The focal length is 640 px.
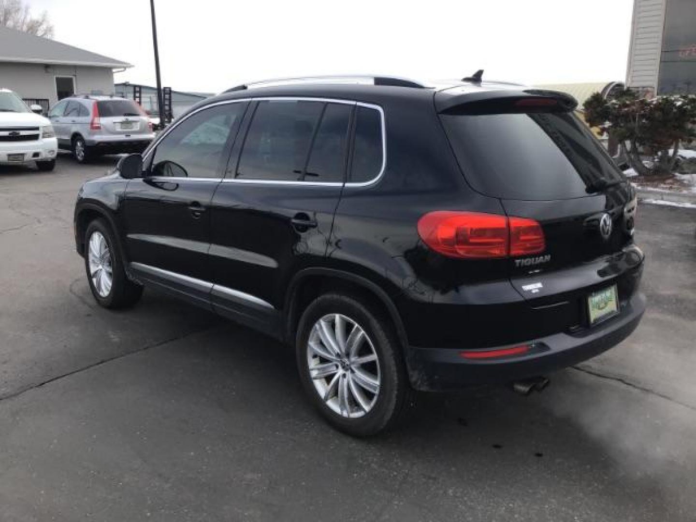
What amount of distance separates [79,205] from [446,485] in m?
3.88

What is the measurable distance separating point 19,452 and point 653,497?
3.02 m

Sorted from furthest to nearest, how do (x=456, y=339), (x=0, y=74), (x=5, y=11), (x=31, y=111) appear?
1. (x=5, y=11)
2. (x=0, y=74)
3. (x=31, y=111)
4. (x=456, y=339)

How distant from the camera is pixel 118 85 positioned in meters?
39.2

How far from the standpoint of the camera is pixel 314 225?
3.27 meters

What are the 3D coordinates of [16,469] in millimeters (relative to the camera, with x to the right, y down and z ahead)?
(-1586, 997, 3068)

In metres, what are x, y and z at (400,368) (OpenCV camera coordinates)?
(0.25, 0.51, 3.05)

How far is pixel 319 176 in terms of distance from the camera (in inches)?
134

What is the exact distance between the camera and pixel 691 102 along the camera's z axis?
10344 mm

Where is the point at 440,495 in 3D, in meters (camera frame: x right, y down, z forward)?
(0.41, 1.05, 2.88)

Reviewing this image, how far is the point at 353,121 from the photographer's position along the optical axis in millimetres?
3330

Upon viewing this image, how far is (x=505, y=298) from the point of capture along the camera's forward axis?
2791mm

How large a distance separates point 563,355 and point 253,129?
2195 mm

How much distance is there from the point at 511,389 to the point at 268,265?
1447 millimetres

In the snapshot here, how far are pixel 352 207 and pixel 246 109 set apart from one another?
4.12 ft

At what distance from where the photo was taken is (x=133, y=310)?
5305 mm

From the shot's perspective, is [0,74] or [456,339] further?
[0,74]

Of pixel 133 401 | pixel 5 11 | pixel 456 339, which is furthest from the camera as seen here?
pixel 5 11

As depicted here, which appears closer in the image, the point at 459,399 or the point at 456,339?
the point at 456,339

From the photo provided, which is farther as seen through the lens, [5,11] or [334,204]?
[5,11]

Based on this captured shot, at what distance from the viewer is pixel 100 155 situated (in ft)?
53.9

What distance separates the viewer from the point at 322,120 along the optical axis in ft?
11.4

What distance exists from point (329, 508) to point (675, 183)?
1003cm
